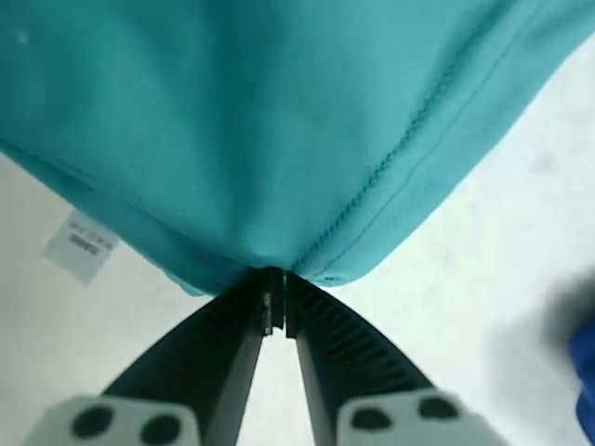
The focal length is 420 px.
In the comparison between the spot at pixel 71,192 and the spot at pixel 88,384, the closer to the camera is the spot at pixel 71,192.
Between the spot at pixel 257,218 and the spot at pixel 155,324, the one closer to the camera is the spot at pixel 257,218.
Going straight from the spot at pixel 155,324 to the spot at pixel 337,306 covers 2.8 in.
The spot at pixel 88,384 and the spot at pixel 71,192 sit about 3.0 in from each other.
